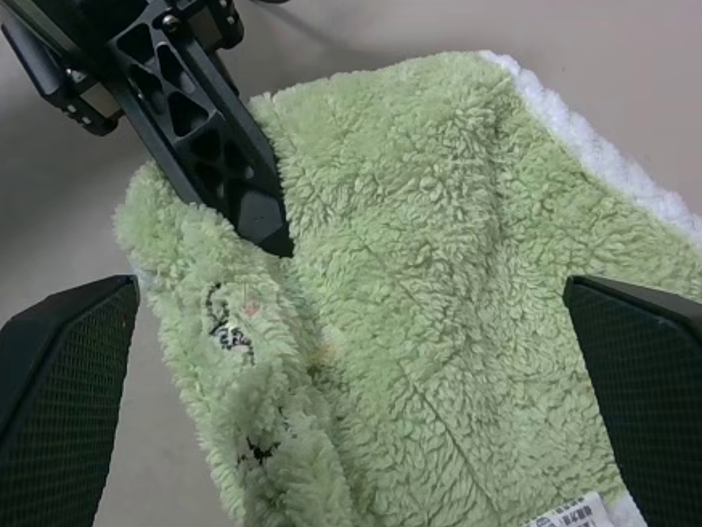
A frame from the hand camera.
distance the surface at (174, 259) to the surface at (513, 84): 3.9 in.
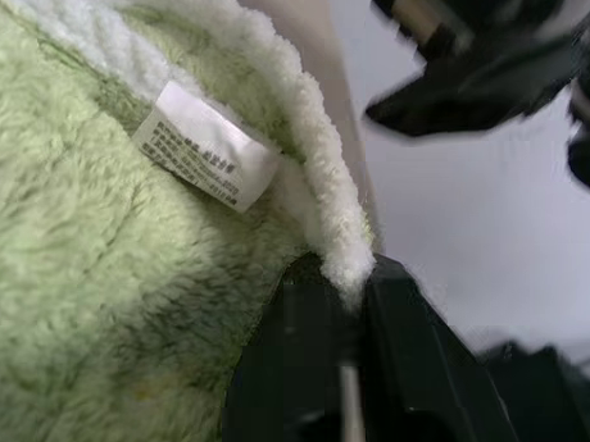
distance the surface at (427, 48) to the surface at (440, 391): 5.3 in.
